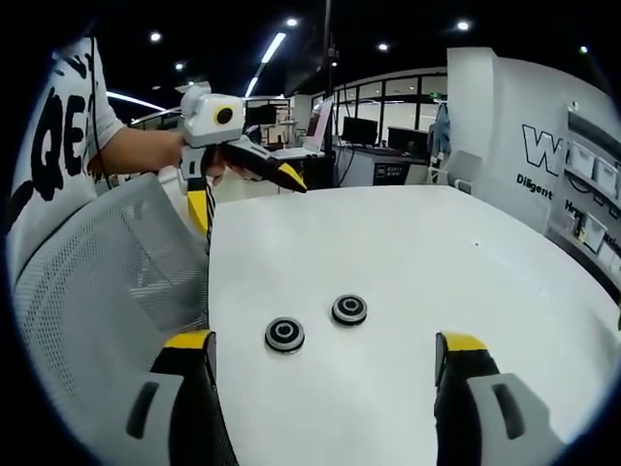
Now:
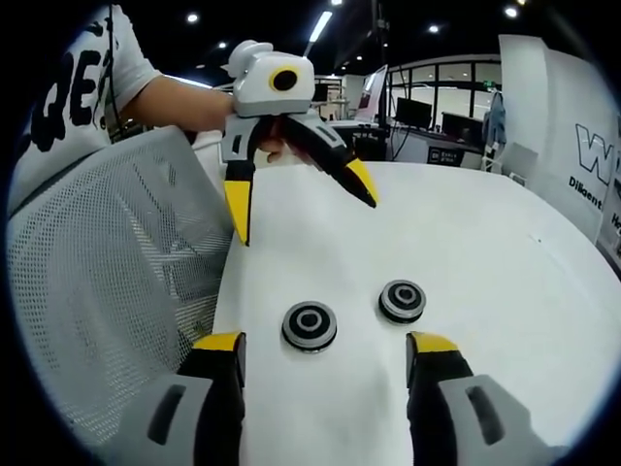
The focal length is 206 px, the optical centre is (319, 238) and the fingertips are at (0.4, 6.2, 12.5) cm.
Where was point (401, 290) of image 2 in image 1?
[347, 302]
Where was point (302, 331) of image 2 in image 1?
[280, 338]
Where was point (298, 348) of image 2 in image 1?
[278, 350]
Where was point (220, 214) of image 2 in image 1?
[194, 252]
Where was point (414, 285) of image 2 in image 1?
[357, 298]
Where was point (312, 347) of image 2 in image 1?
[289, 348]
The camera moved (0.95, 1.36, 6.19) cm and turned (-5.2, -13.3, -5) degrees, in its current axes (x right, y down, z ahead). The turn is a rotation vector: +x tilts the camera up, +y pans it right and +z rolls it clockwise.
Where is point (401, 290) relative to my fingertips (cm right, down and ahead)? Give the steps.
In image 1: (347, 302)
Lens distortion: small
Without the rotation = (347, 302) rotated by (5.2, 13.3, 5) degrees = (392, 289)
Shift in x = 392 - 401 = -9 px, too small to triangulate
Estimated depth ~ 16.9 cm
Right of the camera ~ 7.3 cm
Down from the camera ~ 4.7 cm
Offset = (right, down, depth) - fingertips = (7.3, 4.7, 16.9) - (0.4, 6.2, 12.5) = (6.9, -1.5, 4.4) cm
Is that point where the fingertips would close? no
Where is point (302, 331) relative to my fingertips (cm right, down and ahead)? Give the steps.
In image 1: (280, 338)
Lens distortion: too large to triangulate
Estimated depth ~ 14.2 cm
Right of the camera ~ -1.3 cm
Down from the camera ~ 7.0 cm
Offset = (right, down, depth) - fingertips = (-1.3, 7.0, 14.2) - (0.4, 6.2, 12.5) = (-1.7, 0.8, 1.7) cm
Is that point where the fingertips would close? no
